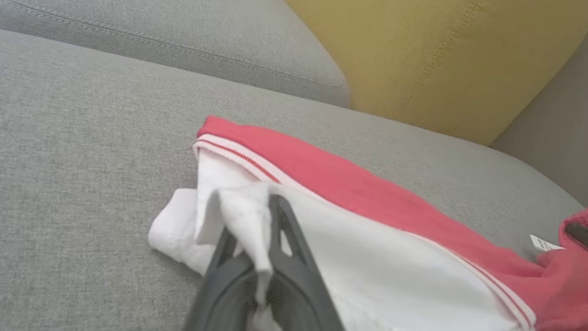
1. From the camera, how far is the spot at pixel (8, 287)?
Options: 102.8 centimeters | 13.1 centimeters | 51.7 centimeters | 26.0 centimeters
13.1 centimeters
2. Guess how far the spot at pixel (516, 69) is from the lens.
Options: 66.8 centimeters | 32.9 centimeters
66.8 centimeters
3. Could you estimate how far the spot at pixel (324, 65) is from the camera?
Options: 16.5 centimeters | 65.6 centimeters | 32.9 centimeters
65.6 centimeters
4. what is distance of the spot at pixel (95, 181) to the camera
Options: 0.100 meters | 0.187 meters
0.187 meters
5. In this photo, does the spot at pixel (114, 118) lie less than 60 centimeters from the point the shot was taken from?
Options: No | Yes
Yes
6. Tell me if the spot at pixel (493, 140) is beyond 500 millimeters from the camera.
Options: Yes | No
Yes
